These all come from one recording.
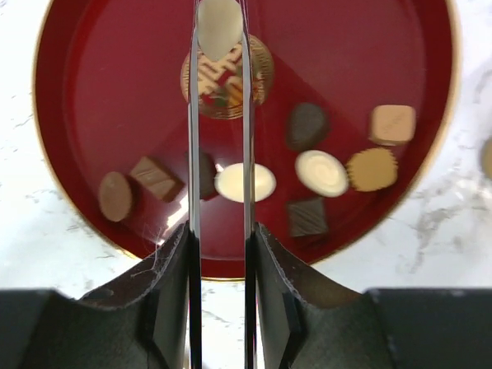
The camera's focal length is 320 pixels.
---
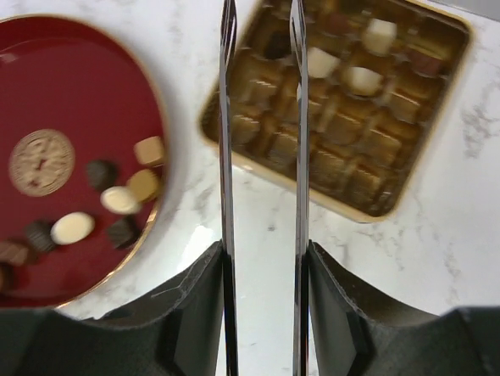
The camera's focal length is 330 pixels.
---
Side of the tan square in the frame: left.
